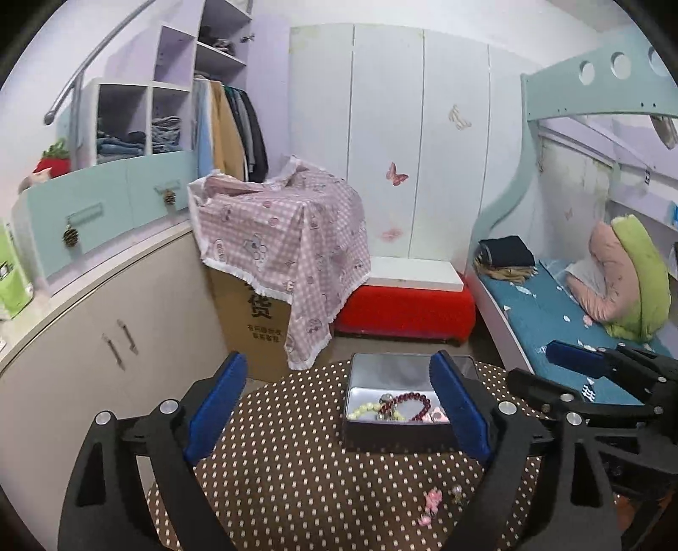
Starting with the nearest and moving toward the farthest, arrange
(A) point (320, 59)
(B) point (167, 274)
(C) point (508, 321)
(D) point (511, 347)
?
(B) point (167, 274) < (D) point (511, 347) < (C) point (508, 321) < (A) point (320, 59)

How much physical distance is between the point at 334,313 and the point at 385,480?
88.5 cm

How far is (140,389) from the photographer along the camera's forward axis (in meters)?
0.602

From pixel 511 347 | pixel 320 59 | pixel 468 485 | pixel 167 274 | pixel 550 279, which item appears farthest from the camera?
pixel 550 279

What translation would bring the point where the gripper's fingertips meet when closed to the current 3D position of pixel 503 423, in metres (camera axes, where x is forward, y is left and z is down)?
(-0.067, -0.053, 0.010)

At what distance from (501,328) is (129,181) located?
5.078ft

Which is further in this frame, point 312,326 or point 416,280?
point 416,280

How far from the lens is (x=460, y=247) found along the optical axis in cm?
150.8

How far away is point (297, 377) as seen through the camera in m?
0.341

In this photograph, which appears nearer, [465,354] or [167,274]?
[167,274]

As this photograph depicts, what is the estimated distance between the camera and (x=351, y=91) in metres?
1.188

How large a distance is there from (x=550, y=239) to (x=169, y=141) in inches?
87.22

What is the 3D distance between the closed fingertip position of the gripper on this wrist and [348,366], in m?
0.245

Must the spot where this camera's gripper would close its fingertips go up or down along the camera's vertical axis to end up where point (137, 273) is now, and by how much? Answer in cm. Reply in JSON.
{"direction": "up", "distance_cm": 6.8}

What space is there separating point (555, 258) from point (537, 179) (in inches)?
22.71

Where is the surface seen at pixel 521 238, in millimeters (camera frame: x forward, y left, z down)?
(1385, -1172, -295)

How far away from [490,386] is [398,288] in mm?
1037

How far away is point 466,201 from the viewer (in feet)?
4.509

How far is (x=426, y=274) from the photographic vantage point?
54.16 inches

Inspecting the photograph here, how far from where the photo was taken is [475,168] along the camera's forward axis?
1273 mm

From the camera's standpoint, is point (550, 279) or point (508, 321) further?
point (550, 279)

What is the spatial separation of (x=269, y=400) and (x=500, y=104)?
174.8 cm

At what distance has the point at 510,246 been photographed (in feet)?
4.062

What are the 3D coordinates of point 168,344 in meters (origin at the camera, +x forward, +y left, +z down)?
(0.760, 0.600, 0.212)

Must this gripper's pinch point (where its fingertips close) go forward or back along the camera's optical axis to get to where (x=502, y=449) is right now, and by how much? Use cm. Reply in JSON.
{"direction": "back", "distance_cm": 7.8}

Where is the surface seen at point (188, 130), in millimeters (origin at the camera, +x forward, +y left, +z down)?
(842, 647, -655)

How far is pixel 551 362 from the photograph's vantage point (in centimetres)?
14.8
